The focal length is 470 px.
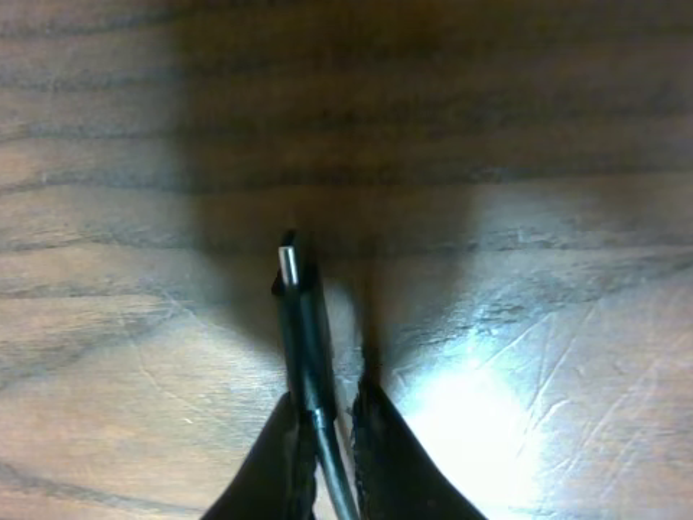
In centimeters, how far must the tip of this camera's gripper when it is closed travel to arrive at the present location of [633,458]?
6.5

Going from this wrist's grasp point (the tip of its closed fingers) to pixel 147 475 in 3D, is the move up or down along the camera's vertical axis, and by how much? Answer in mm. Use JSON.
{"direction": "down", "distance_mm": 21}

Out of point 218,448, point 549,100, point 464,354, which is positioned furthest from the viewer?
point 218,448

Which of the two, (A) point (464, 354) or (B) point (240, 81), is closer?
(B) point (240, 81)

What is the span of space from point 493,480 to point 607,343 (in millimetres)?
44

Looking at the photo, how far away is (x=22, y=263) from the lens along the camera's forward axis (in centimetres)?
8.2

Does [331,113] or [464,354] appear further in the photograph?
[464,354]

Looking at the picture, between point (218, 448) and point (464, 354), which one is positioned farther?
point (218, 448)

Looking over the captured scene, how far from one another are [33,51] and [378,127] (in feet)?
0.162

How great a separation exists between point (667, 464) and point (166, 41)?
12.0 centimetres

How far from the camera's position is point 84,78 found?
64 mm

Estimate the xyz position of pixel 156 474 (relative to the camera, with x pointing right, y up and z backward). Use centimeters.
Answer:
(-4.8, -5.4, -11.6)

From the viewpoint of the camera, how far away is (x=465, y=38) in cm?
5.9

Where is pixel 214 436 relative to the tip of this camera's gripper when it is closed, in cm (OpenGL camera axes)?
(-2.4, -0.6, -1.1)

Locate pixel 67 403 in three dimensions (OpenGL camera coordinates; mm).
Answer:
(-64, -33, -103)

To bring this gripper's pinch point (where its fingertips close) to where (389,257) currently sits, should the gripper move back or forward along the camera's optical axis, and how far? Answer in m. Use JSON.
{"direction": "back", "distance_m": 0.018}

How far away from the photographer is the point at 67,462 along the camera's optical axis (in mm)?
116

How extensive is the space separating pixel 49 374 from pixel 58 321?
17mm

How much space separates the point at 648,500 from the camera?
0.106m

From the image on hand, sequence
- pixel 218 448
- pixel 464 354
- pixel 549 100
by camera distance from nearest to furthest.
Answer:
pixel 549 100, pixel 464 354, pixel 218 448

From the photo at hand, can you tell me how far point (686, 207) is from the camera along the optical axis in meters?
0.069

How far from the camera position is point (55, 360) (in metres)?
0.095

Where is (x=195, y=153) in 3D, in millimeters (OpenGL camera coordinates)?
(-23, 16, -69)

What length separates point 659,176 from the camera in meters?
0.067

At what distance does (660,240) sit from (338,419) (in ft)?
0.211

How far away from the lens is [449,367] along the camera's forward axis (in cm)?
8.8

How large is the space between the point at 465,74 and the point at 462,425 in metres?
0.068
